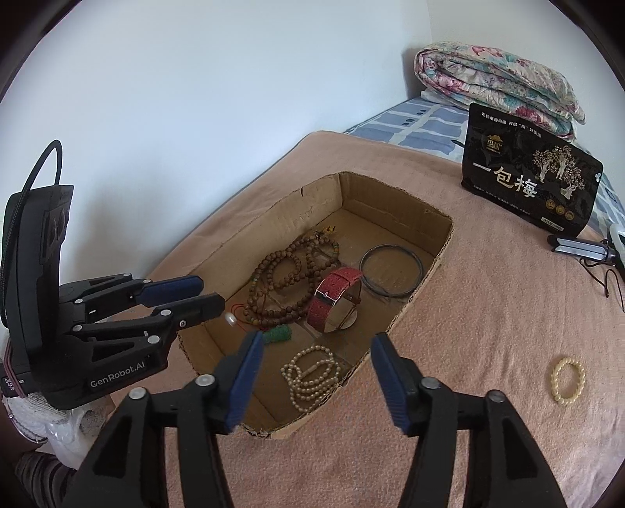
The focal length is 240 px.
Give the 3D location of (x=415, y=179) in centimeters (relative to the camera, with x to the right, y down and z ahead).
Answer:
(16.8, -15.5, 35.7)

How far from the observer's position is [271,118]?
0.406m

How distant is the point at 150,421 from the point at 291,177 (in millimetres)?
427

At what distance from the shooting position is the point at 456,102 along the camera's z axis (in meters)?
0.650

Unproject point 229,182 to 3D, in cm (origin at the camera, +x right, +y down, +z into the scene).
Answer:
(-15.8, -16.6, 40.7)

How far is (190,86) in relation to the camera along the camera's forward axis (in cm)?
25.4

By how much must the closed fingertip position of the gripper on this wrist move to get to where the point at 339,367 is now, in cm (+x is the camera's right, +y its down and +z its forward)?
(2.0, 4.5, 6.5)

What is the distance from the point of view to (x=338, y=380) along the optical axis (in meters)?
0.190

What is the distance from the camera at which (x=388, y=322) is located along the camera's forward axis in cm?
21.9

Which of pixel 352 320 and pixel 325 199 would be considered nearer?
pixel 352 320

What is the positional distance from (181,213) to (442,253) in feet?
1.275

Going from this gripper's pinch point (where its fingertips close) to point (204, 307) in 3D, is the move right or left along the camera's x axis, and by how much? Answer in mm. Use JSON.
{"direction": "left", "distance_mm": 74}

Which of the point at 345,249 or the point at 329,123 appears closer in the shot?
the point at 345,249

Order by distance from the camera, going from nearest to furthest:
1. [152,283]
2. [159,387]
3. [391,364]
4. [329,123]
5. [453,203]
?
[391,364] < [152,283] < [159,387] < [453,203] < [329,123]

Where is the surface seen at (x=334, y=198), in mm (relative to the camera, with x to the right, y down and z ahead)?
(27, -98, 314)

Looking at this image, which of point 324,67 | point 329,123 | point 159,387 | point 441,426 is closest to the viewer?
point 441,426

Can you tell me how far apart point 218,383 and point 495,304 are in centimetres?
26.7

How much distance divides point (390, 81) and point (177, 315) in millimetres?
949

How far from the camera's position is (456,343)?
0.194m

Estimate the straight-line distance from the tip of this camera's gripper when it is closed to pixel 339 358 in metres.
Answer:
0.088

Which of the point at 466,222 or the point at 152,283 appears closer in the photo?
the point at 152,283

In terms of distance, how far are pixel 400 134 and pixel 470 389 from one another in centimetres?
58.3

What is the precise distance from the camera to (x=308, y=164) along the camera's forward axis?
0.436 meters

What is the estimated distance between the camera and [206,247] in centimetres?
33.7

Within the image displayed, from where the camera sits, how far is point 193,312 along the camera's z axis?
0.454 ft

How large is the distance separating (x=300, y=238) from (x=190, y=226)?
22.1 cm

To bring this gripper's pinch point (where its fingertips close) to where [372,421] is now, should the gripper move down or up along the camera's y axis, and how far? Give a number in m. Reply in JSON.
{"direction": "down", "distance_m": 0.089}
